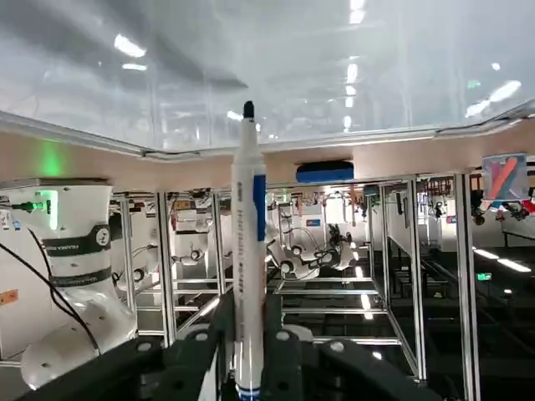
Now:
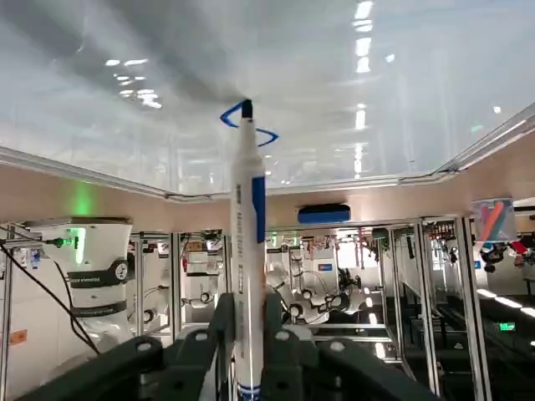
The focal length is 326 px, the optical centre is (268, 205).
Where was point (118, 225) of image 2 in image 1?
[95, 187]
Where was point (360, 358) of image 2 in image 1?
on the gripper
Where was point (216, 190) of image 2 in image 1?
[204, 145]
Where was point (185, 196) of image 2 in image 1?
[170, 153]
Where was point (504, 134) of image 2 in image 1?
out of view
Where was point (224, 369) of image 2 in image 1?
on the gripper
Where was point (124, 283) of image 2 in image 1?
[106, 249]
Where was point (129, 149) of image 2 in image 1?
[71, 77]
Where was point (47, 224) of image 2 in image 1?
[12, 186]
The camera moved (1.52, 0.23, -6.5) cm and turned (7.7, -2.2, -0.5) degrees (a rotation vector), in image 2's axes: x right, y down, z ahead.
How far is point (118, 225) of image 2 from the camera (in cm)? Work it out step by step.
Match in image 1: (95, 187)
Lens distortion: small
Corrected for the turn = (95, 187) rotated by (-7.7, 2.2, 0.5) degrees = (110, 229)
Disparity in x = 110 - 118 = -8 px, too small to triangulate
Depth ≈ 72.8 cm
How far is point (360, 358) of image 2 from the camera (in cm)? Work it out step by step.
Match in image 1: it moves with the camera, so can't triangulate
Depth ≈ 9.5 cm
